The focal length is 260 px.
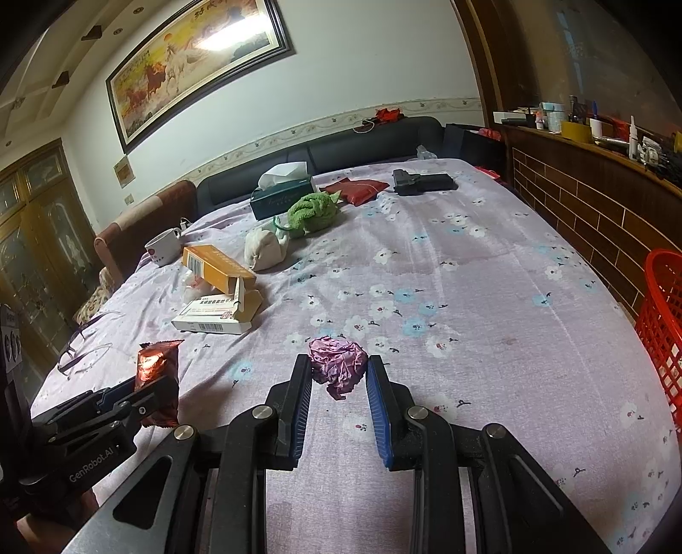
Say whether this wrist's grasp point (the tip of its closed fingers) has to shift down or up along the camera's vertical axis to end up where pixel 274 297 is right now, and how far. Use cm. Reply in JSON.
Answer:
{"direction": "up", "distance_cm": 3.3}

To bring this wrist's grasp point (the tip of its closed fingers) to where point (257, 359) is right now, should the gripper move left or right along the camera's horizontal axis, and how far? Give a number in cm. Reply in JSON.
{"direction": "left", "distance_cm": 7.0}

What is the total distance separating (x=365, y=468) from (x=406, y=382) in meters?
0.063

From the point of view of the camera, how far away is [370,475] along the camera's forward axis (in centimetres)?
11.9

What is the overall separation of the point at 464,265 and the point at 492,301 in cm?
5.9

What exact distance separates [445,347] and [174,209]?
2105 millimetres

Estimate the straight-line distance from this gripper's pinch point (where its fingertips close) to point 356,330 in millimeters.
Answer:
88

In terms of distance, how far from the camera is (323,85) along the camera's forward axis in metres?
1.337

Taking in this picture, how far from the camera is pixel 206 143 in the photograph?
166.7 cm

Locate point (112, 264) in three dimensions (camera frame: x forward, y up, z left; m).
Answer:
(1.216, 0.196, 1.434)

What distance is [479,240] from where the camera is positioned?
26.9 cm

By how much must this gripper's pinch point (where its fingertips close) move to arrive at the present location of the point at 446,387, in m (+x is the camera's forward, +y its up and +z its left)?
(0.022, -0.023, -0.070)

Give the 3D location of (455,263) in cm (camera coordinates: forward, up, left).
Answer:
(25.0, 3.2, -12.3)

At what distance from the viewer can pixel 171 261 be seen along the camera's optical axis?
0.529m

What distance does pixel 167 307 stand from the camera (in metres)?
0.346

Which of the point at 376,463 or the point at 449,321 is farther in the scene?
the point at 449,321

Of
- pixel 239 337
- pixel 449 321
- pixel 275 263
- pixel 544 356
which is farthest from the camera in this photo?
pixel 275 263

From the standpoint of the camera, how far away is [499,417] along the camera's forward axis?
121 millimetres

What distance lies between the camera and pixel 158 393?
142 mm

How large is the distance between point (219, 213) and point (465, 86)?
170.6cm

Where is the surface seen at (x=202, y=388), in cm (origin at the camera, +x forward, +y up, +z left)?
(20.0, -8.3, 11.9)

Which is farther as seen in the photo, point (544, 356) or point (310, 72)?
point (310, 72)

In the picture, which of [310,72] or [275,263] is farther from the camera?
[310,72]

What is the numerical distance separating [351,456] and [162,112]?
2610 mm

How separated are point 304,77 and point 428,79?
2.685 feet

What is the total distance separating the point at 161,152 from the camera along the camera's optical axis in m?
1.721

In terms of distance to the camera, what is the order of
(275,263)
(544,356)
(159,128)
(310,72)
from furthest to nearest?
(159,128), (310,72), (275,263), (544,356)
